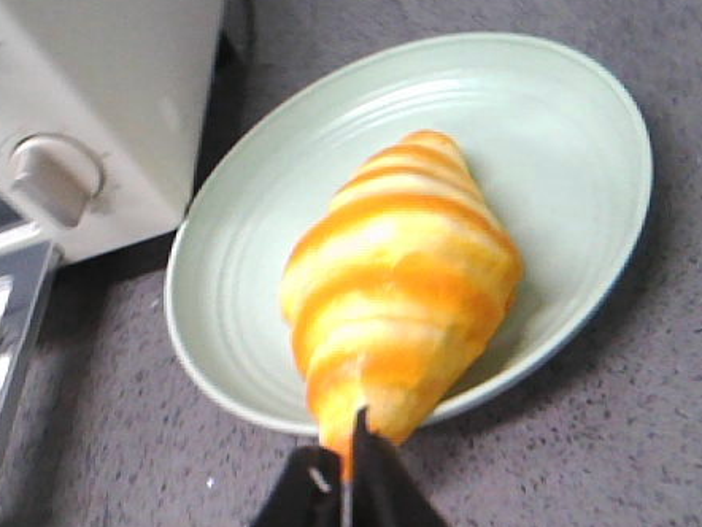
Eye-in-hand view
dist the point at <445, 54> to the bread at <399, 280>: 156mm
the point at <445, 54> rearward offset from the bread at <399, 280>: 119mm
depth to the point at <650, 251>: 278mm
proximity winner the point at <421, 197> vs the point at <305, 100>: the point at <421, 197>
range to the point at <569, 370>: 262mm
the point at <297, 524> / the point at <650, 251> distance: 220mm
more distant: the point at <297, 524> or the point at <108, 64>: the point at <108, 64>
